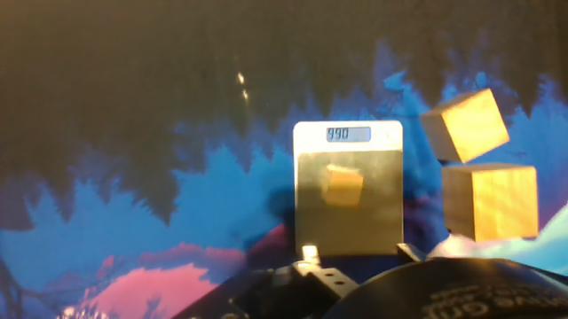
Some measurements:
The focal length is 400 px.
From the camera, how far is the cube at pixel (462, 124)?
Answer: approx. 13.8 in
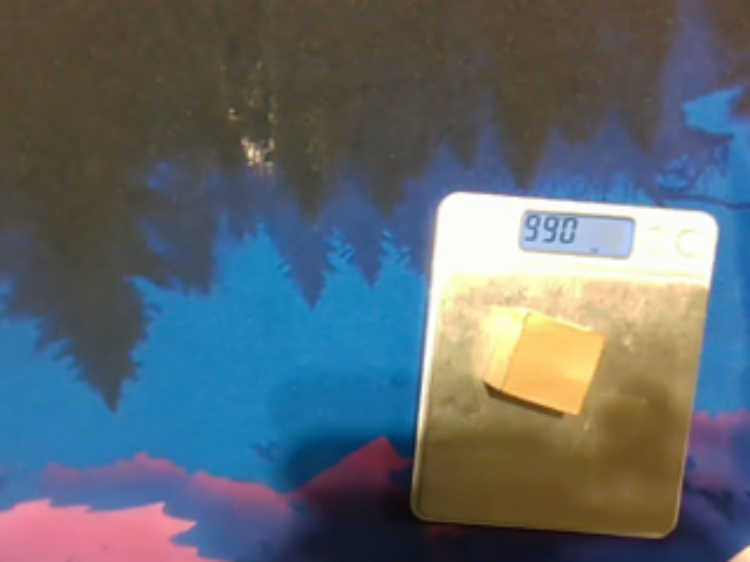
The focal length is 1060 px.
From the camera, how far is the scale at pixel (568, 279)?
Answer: approx. 15.9 in
